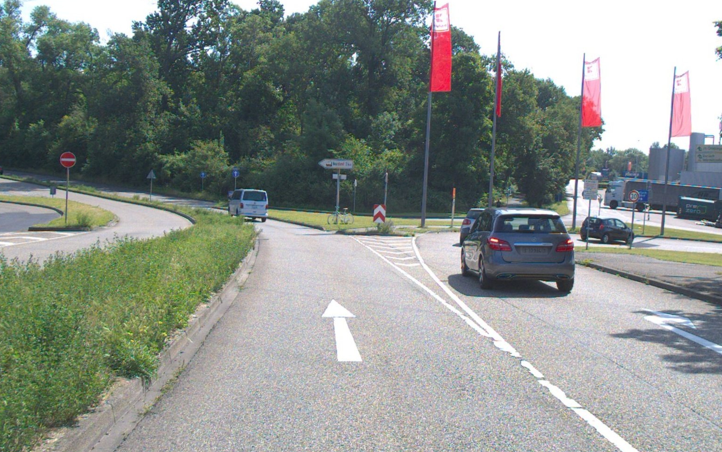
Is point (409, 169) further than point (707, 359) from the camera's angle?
Yes

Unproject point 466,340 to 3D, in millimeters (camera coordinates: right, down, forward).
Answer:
(1242, 1279, 8978)

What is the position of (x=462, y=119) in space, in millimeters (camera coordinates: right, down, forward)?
(10425, -10415, 77673)

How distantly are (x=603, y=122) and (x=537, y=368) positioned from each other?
46838 millimetres

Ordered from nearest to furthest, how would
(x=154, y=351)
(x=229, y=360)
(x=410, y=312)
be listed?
1. (x=154, y=351)
2. (x=229, y=360)
3. (x=410, y=312)

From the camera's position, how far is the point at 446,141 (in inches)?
3044

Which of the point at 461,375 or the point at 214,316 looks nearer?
the point at 461,375

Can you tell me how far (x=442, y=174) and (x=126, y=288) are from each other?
6986 centimetres

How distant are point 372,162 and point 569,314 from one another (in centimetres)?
6813

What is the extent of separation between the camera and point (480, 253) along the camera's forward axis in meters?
13.7

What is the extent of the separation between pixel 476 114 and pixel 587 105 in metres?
28.3

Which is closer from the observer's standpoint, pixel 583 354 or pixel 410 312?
pixel 583 354

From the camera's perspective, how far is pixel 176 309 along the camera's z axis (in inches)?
312

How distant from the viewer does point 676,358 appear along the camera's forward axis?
8.06 metres

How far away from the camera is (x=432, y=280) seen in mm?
16168

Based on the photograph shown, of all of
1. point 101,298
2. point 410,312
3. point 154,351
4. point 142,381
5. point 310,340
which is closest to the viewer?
point 142,381

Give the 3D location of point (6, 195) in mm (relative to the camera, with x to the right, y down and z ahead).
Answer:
(-37258, -3098, 79479)

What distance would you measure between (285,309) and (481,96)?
67678 mm

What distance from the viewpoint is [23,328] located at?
4811mm

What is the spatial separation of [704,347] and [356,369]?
425 cm

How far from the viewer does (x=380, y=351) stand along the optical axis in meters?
8.05

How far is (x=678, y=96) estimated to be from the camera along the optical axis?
5387cm

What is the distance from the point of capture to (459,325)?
1010 cm
